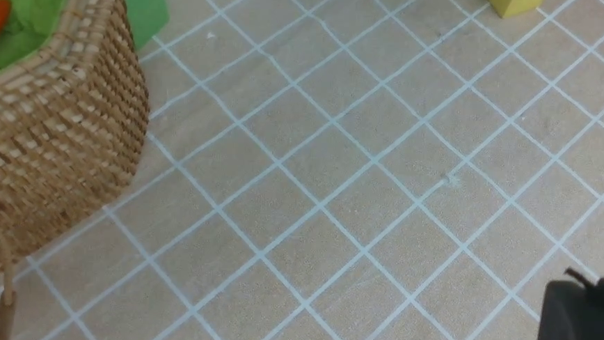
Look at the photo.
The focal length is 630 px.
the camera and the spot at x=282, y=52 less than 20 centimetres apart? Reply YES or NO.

NO

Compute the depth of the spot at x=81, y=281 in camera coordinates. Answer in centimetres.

That's 36.8 centimetres.

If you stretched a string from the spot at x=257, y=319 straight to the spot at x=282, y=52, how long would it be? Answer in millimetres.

Estimated: 196 millimetres.

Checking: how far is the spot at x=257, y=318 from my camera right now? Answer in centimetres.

That's 36.3 centimetres.

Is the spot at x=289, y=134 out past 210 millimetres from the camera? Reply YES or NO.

YES

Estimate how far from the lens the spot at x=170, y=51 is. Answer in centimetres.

I'd say 45.2 centimetres.

